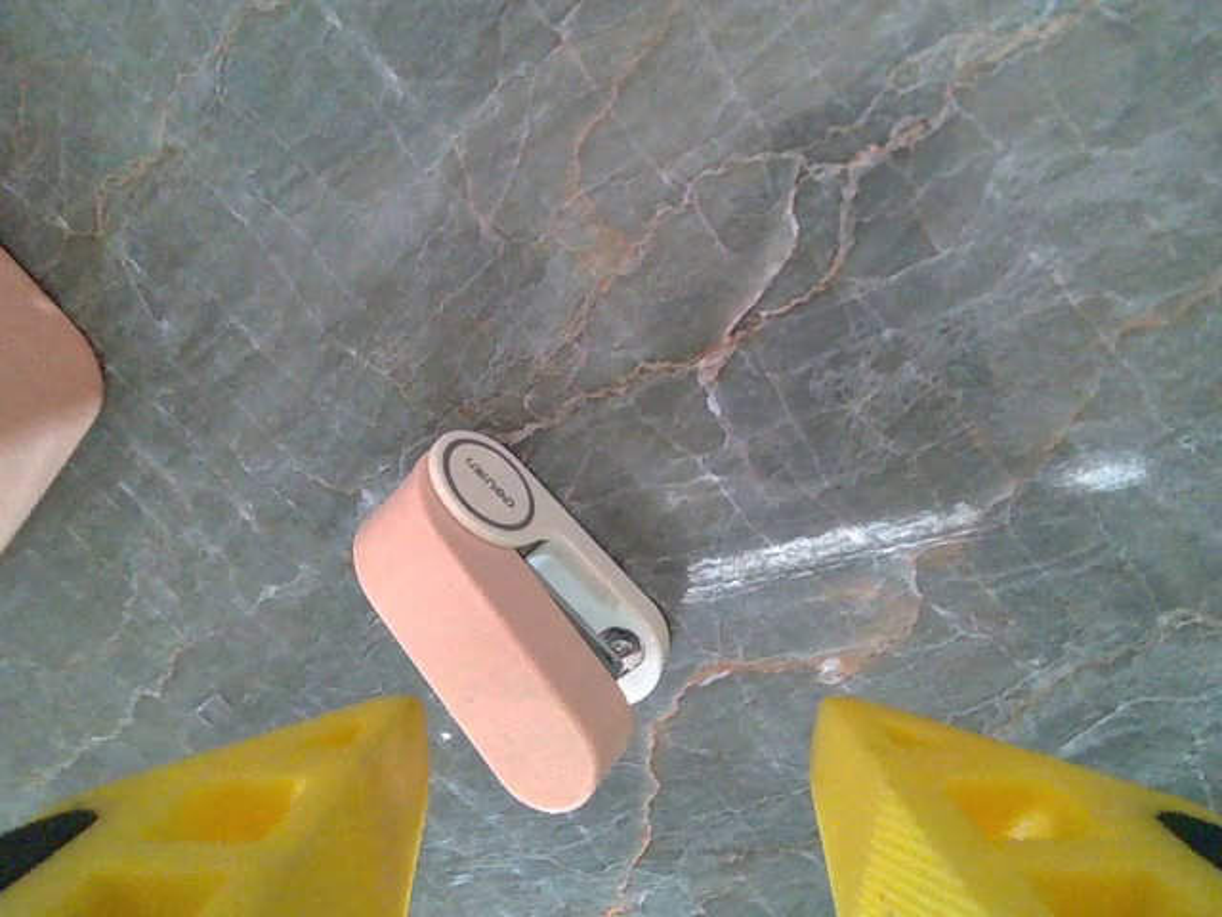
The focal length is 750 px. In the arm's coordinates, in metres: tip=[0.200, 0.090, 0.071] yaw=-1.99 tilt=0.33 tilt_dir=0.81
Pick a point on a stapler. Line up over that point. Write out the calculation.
Stapler: at (506, 619)
Going straight down, the gripper lands at: (714, 534)
Gap right in the picture ≈ -0.028 m
Gap up in the picture ≈ -0.004 m
Picture right, in the arm's axes = (cos(yaw), sin(yaw)) = (cos(-1.99), sin(-1.99)) = (-0.407, -0.913)
Picture up, in the arm's axes = (-sin(yaw), cos(yaw)) = (0.913, -0.407)
Move = gap right × picture right + gap up × picture up = -0.028 × (-0.407, -0.913) + (-0.004) × (0.913, -0.407) = (0.008, 0.027) m
Target = tip + move = (0.200, 0.090) + (0.008, 0.027) = (0.208, 0.117) m
Distance to move = √(0.008² + 0.027²) = 0.028 m
Lined up already (within 0.02 m)? 0.028 ≥ 0.02, so no
